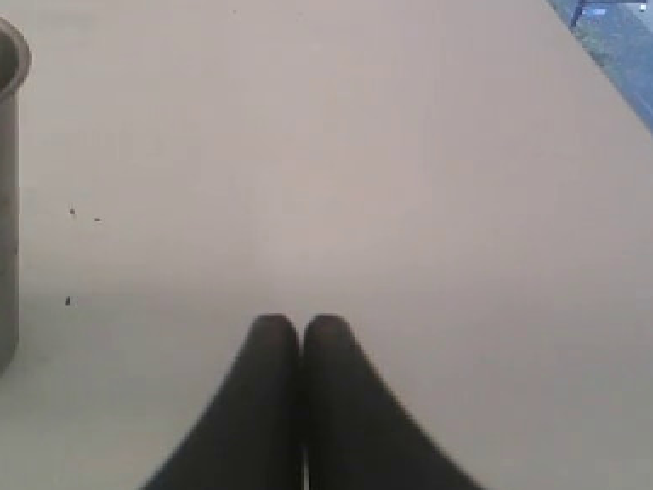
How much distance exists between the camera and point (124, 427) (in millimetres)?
305

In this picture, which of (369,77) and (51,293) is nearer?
(51,293)

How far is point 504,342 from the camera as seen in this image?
359 millimetres

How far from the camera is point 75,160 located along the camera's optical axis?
42.4 centimetres

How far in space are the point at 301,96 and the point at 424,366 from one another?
213 millimetres

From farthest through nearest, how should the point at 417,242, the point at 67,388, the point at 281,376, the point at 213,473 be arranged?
the point at 417,242
the point at 67,388
the point at 281,376
the point at 213,473

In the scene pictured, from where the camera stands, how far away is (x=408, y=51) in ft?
1.83

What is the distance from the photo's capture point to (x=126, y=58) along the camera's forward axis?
51.1 cm

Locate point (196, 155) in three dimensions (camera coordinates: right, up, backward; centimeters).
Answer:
(-6.9, 4.7, -43.9)

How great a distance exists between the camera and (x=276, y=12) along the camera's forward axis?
583 mm

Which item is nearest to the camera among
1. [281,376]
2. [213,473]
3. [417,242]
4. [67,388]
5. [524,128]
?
[213,473]

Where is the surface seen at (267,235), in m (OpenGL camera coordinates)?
(-0.028, 0.004, -0.394)

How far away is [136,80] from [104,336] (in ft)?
0.68

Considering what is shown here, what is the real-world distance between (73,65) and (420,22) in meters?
0.25

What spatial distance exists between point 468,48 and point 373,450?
0.52 meters

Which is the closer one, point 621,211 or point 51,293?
point 51,293

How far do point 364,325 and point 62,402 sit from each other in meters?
0.12

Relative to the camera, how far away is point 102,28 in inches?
21.25

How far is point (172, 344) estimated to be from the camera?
1.106 feet

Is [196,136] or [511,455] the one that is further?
[196,136]

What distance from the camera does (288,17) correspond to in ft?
1.90

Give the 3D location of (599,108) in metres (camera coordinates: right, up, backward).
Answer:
(0.167, 0.085, -0.523)

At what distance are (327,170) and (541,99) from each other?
0.17 m
